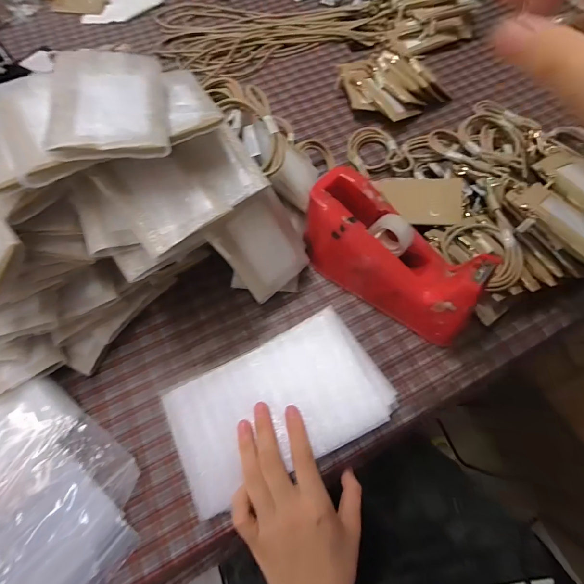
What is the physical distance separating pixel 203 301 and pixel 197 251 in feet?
0.197

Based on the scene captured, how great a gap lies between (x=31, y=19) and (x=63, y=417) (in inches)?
33.29

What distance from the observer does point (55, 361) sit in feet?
1.150

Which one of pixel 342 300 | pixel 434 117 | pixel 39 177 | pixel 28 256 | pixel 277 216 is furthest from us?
pixel 434 117

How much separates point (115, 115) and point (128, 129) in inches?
0.65

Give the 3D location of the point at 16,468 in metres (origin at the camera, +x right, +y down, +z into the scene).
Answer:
(-0.241, 0.154, 0.301)

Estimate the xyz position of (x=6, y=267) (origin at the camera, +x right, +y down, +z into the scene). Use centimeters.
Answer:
(-20.9, -1.8, 25.2)

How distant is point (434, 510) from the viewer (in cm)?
42.6

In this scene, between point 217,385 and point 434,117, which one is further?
point 434,117

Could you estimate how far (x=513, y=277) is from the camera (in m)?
0.362

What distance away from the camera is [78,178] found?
0.276 metres

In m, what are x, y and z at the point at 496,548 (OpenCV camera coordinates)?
(0.242, 0.304, 0.408)

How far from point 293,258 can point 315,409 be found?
0.160 metres

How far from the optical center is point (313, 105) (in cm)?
57.2

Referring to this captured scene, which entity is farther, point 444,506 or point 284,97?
point 284,97

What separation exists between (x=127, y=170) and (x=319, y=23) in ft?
2.009

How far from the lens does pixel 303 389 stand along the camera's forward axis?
1.086ft

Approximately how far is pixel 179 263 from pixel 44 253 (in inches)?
4.71

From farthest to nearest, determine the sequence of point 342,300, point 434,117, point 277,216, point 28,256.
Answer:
1. point 434,117
2. point 342,300
3. point 277,216
4. point 28,256

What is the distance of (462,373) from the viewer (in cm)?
36.2

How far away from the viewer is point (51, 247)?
11.15 inches

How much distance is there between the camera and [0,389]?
13.07 inches

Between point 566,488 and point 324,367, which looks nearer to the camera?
point 324,367
